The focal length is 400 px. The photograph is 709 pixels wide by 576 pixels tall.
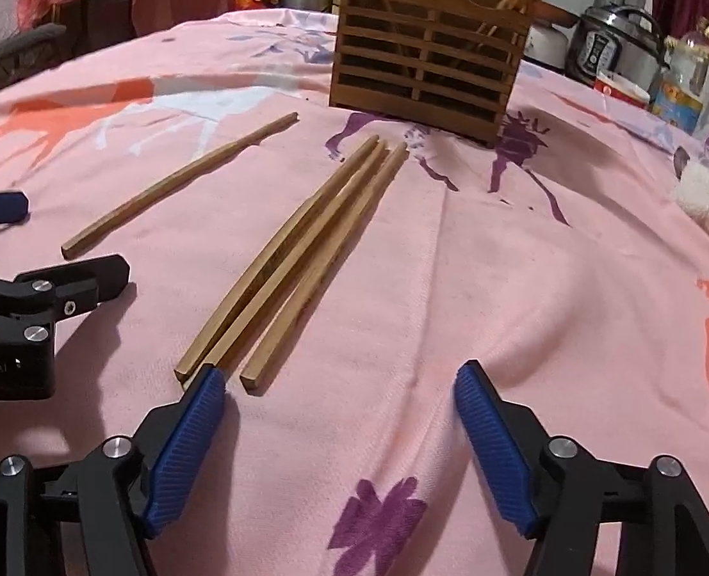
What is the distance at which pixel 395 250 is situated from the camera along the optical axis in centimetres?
18.0

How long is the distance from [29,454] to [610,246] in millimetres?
305

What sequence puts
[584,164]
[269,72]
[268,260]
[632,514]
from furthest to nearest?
[269,72], [584,164], [268,260], [632,514]

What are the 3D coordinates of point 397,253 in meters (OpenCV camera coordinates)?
(0.020, -0.016, 0.179)

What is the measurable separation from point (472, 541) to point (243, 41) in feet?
1.912

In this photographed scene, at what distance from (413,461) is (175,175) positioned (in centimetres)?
18.7

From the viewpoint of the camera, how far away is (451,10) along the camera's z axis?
0.225m

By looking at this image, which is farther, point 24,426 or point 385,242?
point 385,242

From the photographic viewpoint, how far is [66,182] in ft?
0.611

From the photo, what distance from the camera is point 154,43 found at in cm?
44.7

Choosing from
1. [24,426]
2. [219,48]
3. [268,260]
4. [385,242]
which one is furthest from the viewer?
[219,48]

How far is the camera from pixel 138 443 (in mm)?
72

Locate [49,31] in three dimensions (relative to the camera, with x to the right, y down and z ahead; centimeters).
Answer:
(-137.5, -113.9, 108.0)

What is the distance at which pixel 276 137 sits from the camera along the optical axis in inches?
9.82

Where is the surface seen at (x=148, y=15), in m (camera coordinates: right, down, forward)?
(-0.909, -1.196, 1.255)

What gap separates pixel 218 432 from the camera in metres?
0.109

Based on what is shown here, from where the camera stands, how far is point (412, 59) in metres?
0.260

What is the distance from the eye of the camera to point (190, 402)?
0.091m

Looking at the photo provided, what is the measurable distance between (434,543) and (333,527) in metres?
0.029

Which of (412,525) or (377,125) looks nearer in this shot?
(412,525)

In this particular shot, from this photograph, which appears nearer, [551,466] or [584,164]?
[551,466]

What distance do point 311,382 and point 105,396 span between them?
7.0 cm

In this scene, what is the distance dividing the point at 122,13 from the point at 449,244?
2.027 meters
